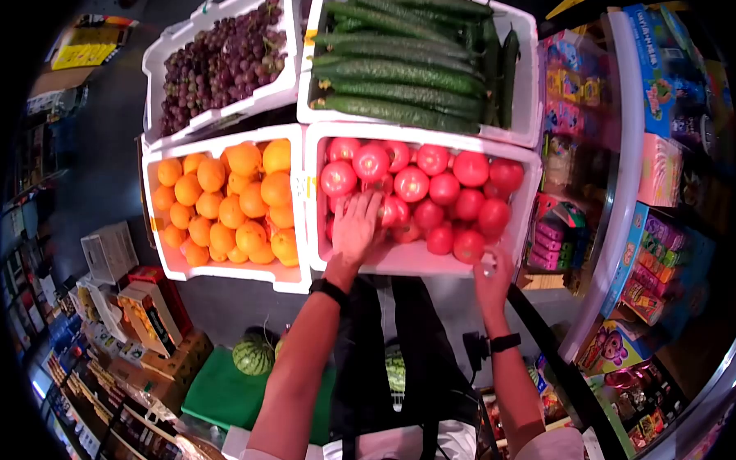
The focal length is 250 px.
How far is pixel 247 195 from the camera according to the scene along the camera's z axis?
0.508m

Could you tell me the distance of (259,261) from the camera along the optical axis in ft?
2.062

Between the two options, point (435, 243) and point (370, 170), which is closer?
point (370, 170)

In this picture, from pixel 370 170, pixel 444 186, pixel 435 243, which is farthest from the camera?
pixel 435 243

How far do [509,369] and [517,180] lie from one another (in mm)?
364

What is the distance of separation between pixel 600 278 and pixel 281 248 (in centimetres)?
61.7

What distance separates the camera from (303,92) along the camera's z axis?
41.6 cm

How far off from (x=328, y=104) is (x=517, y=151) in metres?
0.366

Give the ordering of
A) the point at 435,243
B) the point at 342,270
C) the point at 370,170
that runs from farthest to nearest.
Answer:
the point at 435,243 → the point at 370,170 → the point at 342,270

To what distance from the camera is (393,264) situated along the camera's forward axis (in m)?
0.532

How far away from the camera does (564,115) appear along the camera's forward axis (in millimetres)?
365

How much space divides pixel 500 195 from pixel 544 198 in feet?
0.340

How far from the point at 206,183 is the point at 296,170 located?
23.9cm

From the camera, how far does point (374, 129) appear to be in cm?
42.0

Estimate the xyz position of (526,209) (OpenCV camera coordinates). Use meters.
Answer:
(0.330, -0.047, 0.453)

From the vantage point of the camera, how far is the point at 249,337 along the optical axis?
116.4cm

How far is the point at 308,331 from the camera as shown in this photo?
311mm

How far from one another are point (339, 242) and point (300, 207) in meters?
0.119

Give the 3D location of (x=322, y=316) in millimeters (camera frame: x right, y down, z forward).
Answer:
(-66, 120, 336)

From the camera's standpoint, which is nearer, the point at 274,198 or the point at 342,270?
the point at 342,270

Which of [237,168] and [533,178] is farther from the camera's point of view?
[237,168]

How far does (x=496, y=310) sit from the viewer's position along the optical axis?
380mm

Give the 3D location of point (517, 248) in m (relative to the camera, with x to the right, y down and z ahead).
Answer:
(0.327, 0.037, 0.483)
